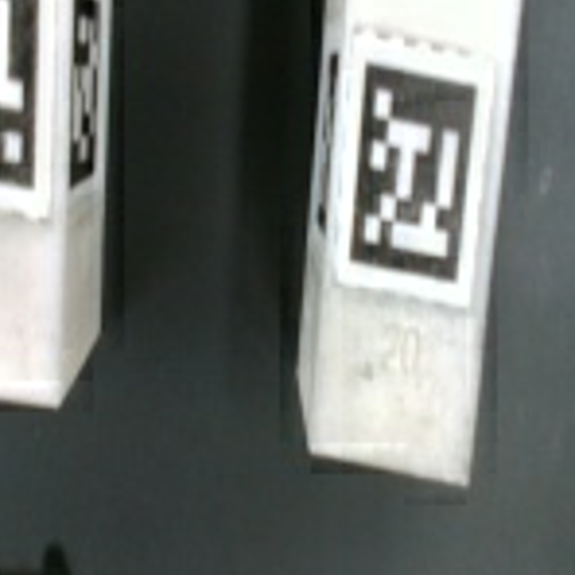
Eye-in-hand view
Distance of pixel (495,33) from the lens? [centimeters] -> 10 centimeters.
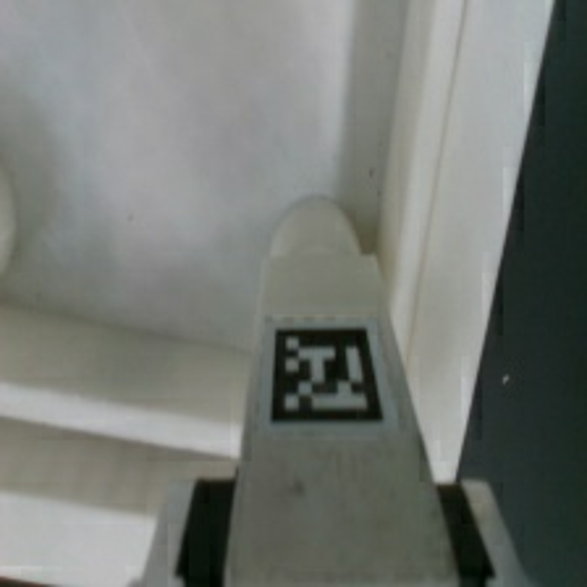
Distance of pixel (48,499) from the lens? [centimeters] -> 12 centimeters.
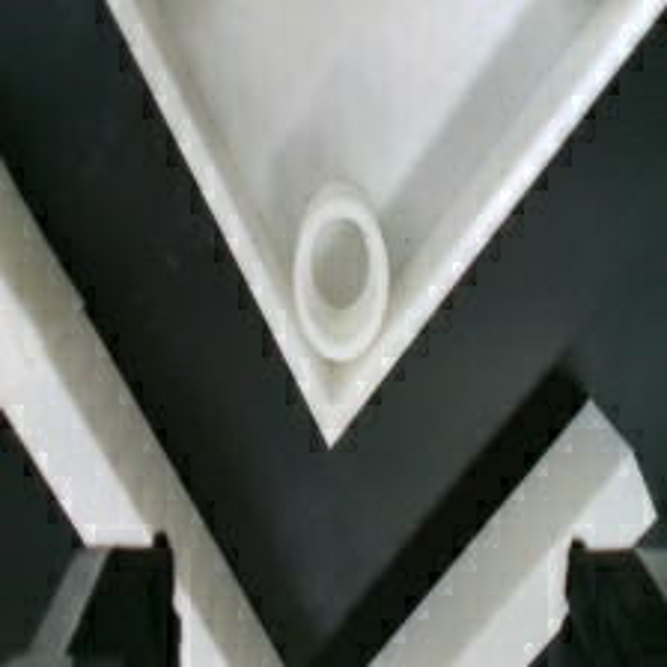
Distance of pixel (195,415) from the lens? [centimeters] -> 19 centimeters.
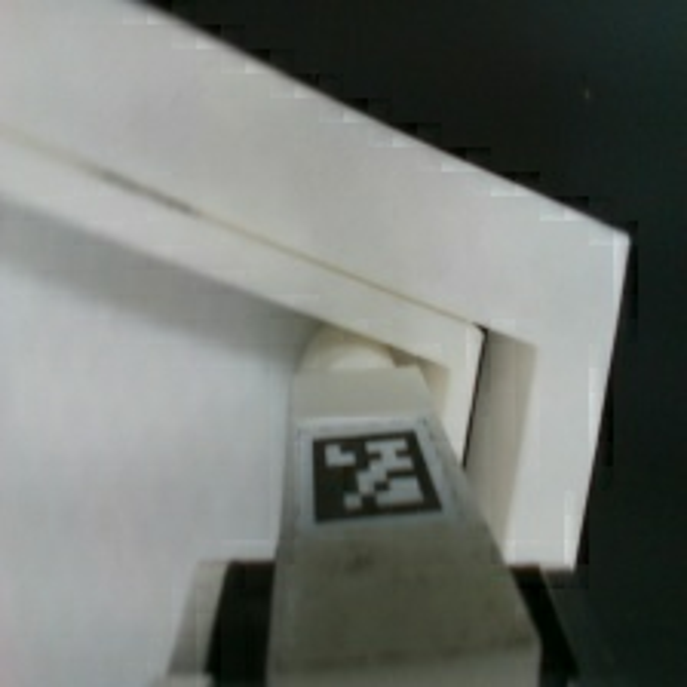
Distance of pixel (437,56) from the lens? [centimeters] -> 14 centimeters.
